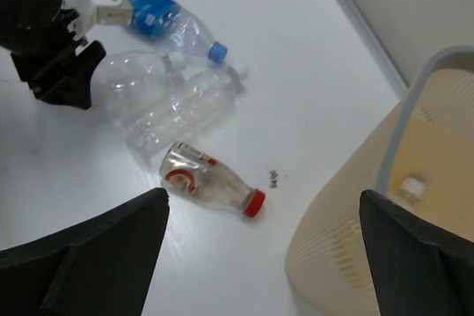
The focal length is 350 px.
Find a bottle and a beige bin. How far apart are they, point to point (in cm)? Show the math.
Bottle: at (191, 173), depth ≈ 46.3 cm
Beige bin: at (466, 133), depth ≈ 38.4 cm
Offset in the image plane ≈ 33.1 cm
Depth offset = 46.3 − 38.4 = 7.9 cm
Total distance = √(offset in the image plane² + depth offset²) = √(33.1² + 7.9²) = 34.0 cm
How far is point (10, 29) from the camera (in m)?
0.34
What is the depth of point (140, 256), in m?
0.12
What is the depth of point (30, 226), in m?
0.43
